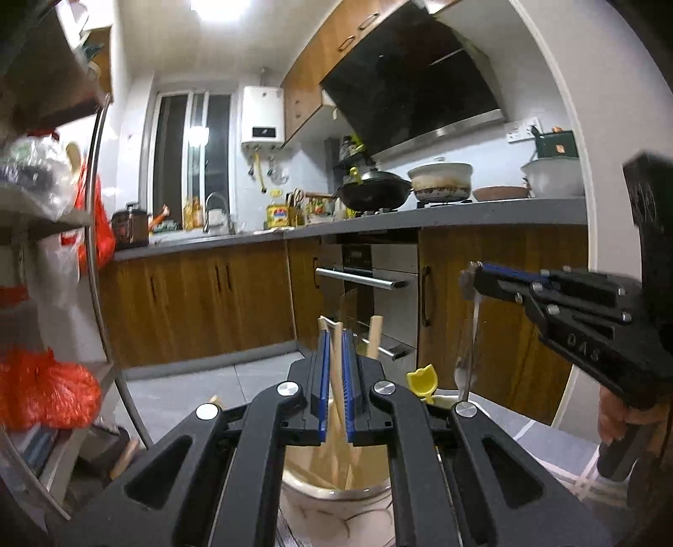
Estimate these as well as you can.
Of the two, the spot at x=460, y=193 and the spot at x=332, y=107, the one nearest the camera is the spot at x=460, y=193.
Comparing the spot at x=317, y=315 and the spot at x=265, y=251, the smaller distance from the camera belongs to the spot at x=317, y=315.
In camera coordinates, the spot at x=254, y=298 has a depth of 1.49 m.
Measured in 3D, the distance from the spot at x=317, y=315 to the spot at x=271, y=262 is 0.47 m.
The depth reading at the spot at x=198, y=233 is 1.75 m.
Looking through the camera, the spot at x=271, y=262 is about 1.52 m away.
